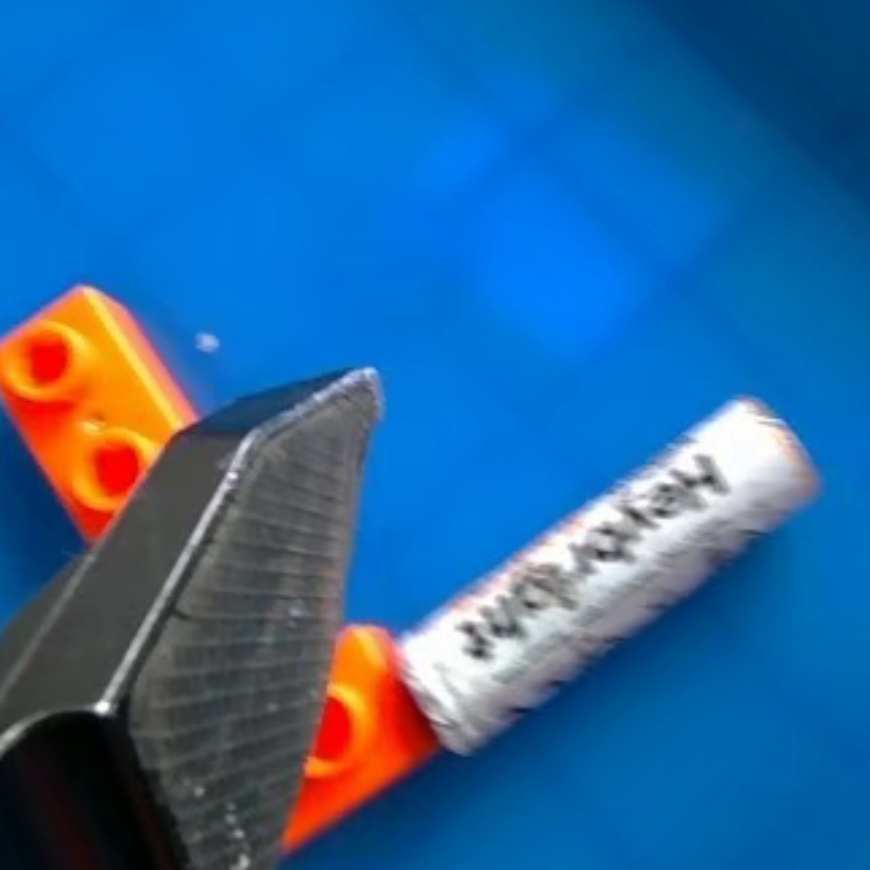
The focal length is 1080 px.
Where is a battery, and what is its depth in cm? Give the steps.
Location: (617, 563)
Endpoints: (420, 707), (792, 438)
Span in the image = √((792 - 420)² + (707 - 438)²) = 459 px
Physical span ≈ 4.7 cm
Depth = focal length · physical span / span in the image = 1080 · 4.7 / 459 = 11.1 cm
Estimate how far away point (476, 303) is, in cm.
13.0
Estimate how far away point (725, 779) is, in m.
0.11
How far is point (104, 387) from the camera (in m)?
0.12
